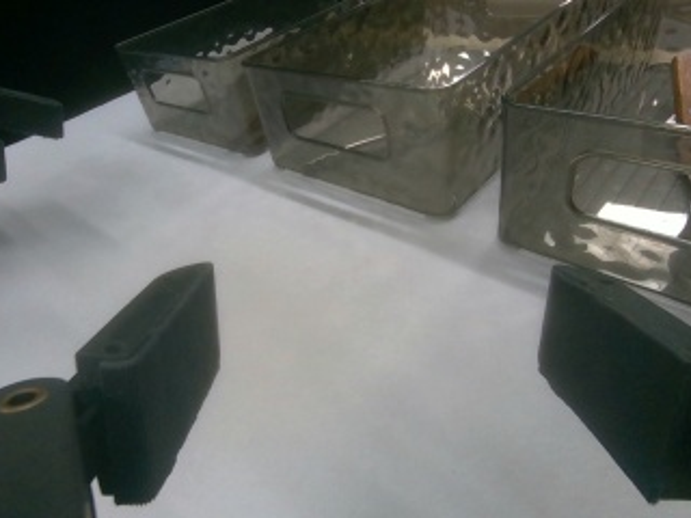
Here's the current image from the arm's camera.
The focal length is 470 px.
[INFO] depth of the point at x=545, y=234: 22 centimeters
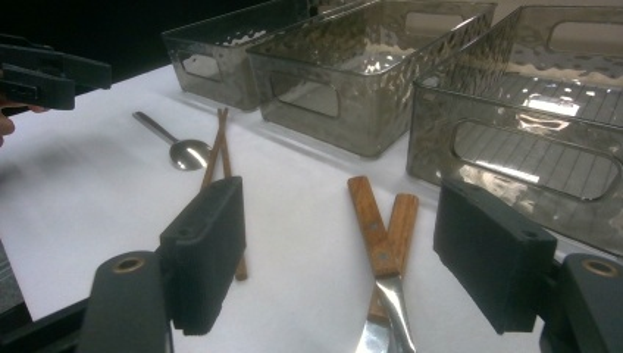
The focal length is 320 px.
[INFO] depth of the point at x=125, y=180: 29 centimeters
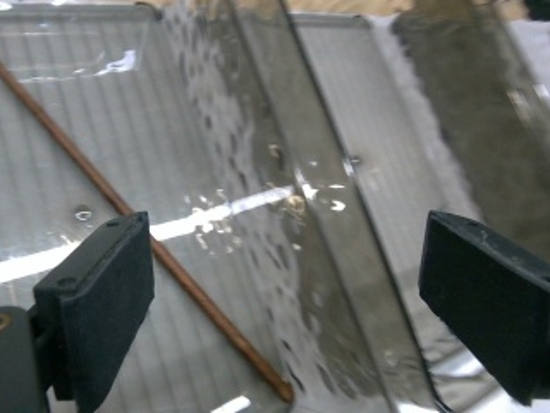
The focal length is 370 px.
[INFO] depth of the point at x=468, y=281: 8 centimeters
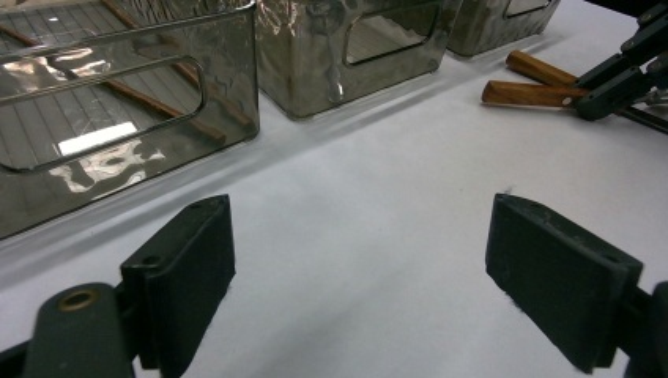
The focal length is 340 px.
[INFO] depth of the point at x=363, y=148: 21 centimeters
